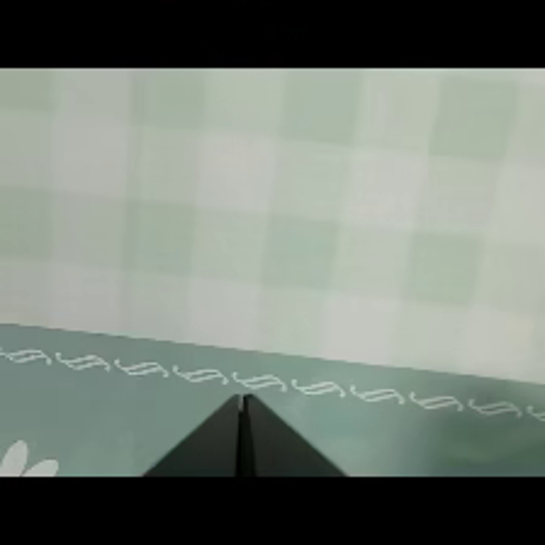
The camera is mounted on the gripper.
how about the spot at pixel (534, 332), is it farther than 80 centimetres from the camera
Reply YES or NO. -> NO
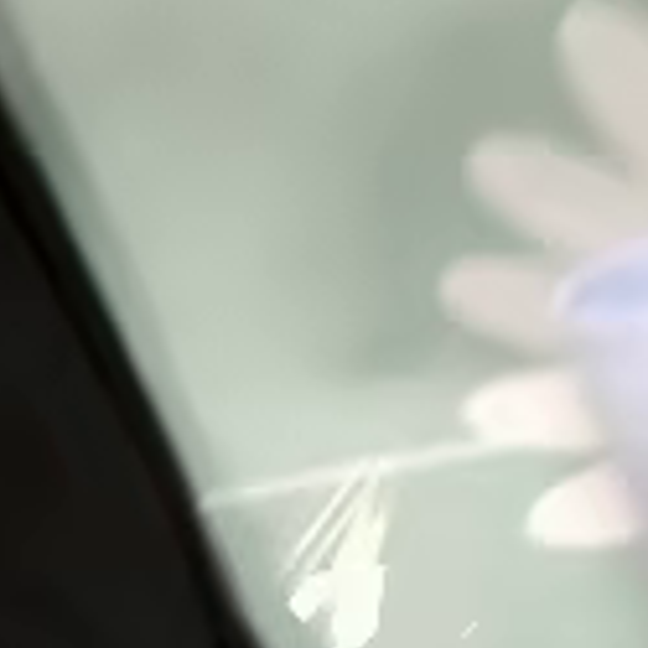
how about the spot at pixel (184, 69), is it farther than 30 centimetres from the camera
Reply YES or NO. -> NO
